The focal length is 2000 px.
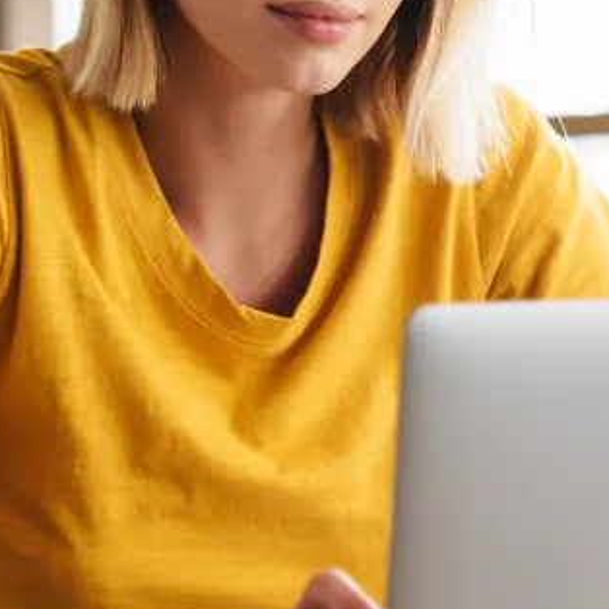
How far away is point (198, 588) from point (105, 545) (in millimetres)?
63

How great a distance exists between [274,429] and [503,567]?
1.83ft

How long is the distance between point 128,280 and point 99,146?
0.09m

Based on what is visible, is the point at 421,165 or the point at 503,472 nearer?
the point at 503,472

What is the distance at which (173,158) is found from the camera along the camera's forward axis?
135 cm

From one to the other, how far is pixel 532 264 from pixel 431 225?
0.25 feet

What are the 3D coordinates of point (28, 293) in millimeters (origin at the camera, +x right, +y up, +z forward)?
(-170, 7, 1232)

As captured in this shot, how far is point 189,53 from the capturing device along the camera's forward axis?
136 cm

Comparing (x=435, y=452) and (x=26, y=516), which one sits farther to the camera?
(x=26, y=516)

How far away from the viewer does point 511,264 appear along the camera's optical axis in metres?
1.41

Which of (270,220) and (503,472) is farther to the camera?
(270,220)

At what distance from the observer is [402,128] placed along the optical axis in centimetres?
142

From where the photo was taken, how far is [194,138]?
1.36 meters

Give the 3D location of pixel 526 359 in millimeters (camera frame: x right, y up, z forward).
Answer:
(81, -20, 735)

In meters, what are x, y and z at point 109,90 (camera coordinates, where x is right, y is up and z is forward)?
(-0.13, 0.14, 1.31)

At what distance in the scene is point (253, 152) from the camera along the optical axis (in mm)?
1374

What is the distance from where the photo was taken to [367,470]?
1305 millimetres

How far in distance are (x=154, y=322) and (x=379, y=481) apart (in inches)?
7.1

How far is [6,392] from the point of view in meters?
1.25

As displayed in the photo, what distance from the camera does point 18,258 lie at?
124cm

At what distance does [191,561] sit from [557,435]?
1.82ft
